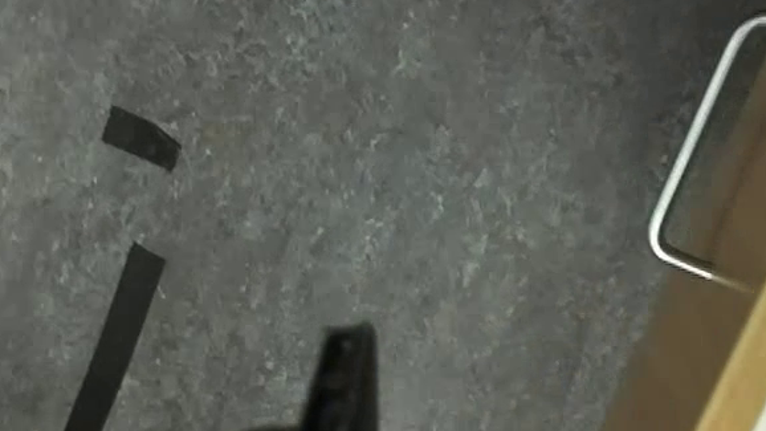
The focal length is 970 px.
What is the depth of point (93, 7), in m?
1.179
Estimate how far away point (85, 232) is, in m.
1.250
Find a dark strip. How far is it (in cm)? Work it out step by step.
Position in the image: (133, 131)
Edge pixels: (106, 123), (178, 154)
Size in the image = sqrt((178 - 106)^2 + (154 - 123)^2) = 78 px
Actual size: about 9.8 cm
Depth = focal length * actual size / size in the image = 970 * 9.8 / 78 = 121.9 cm
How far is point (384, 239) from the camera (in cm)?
120.1
